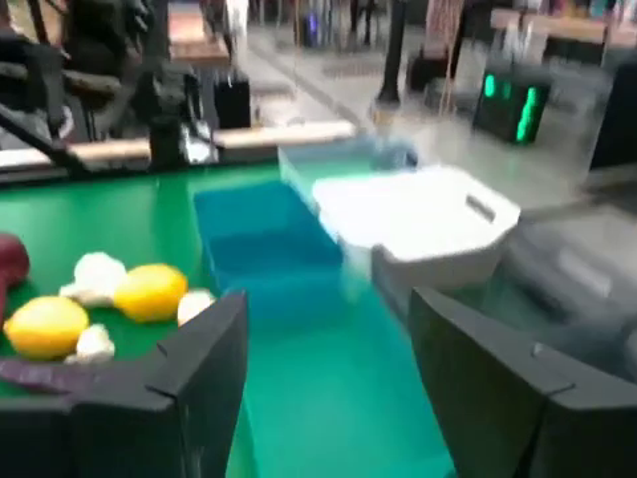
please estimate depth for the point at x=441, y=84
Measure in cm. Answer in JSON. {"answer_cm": 445.8}
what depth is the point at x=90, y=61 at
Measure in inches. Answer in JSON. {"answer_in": 15.5}
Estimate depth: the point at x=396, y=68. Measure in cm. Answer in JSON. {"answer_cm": 408.4}
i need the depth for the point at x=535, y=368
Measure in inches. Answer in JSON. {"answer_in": 2.7}
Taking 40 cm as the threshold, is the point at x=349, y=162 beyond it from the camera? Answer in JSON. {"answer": true}
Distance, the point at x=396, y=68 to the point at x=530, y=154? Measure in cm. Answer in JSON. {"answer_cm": 150.9}
